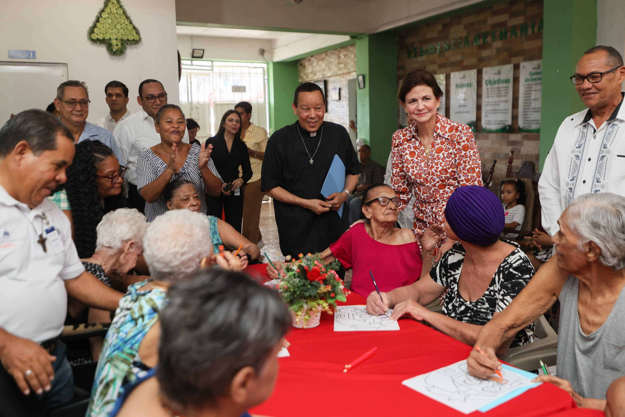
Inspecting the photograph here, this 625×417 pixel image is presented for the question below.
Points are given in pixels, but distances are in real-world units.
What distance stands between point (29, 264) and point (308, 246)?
2036mm

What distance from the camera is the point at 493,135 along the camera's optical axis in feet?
25.4

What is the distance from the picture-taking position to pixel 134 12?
602 centimetres

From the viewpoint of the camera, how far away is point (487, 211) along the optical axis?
2.02m

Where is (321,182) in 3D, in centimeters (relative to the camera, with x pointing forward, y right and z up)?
(358, 7, 19)

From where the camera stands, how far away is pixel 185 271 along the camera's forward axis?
61.1 inches

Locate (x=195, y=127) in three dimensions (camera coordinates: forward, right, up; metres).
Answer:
(6.43, -1.48, 1.03)

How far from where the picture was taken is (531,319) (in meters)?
1.92

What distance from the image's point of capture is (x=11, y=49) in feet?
18.3

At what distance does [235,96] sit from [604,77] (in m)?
11.8

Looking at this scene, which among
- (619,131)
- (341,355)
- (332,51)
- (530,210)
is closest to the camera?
(341,355)

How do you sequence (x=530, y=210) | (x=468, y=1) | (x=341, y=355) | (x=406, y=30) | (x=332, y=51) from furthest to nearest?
(x=332, y=51), (x=406, y=30), (x=468, y=1), (x=530, y=210), (x=341, y=355)

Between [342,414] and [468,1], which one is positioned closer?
[342,414]

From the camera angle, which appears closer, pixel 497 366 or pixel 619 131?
pixel 497 366

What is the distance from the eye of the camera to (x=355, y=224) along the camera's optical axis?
9.97ft

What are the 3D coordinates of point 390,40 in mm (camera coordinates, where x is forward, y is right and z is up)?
(9500, 1468, 3160)

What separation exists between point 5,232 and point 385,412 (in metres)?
1.40

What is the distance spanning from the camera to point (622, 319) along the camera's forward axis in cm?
165

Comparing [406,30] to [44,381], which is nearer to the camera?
[44,381]

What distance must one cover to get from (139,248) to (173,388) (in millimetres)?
1709

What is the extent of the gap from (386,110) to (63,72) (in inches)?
226

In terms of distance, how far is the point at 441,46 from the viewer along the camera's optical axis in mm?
8523

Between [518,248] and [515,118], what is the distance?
579cm
